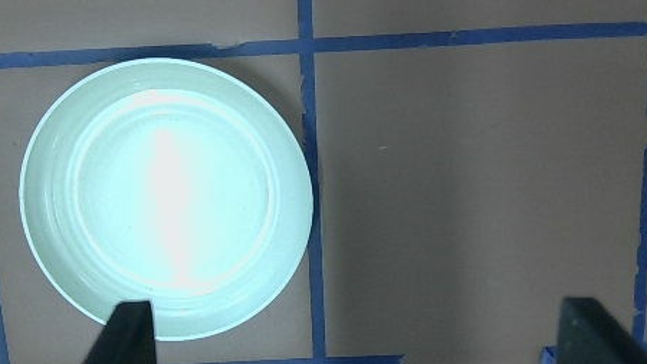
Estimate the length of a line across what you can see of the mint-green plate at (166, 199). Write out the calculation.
Real size ≈ 19.9 cm
Opposite edges: (25, 154), (307, 241)
Apparent size = sqrt((307 - 25)^2 + (241 - 154)^2) = 295 px
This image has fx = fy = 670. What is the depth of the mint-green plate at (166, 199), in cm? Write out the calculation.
Distance from the camera = focal length * real size / apparent size = 670 * 19.9 / 295 = 45.2 cm
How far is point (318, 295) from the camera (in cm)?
49.6
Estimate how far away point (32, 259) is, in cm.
49.0
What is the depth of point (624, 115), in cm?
46.9
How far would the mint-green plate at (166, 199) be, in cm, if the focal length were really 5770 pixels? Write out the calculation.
Distance from the camera = focal length * real size / apparent size = 5770 * 19.9 / 295 = 389.2 cm
